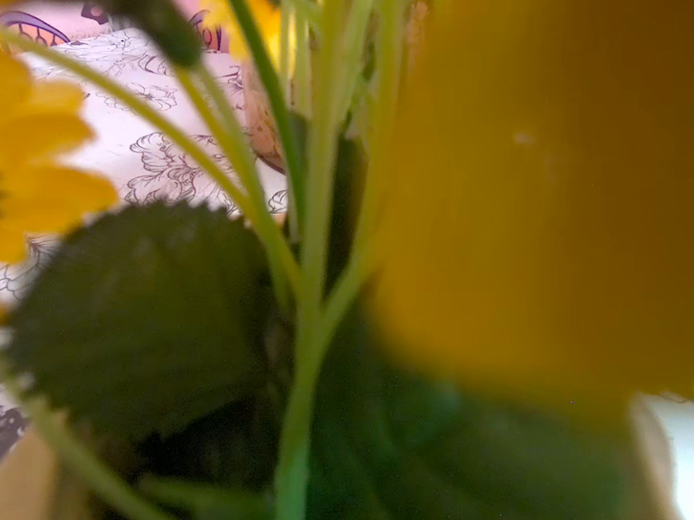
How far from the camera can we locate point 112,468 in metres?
0.071

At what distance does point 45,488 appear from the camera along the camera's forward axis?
73 mm

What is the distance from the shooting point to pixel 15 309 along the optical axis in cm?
6.0

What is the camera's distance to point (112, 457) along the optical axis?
72mm

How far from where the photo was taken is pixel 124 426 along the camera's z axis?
0.220 feet

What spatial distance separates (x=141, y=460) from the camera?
0.073 metres

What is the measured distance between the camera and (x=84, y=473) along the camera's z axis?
7.1 centimetres
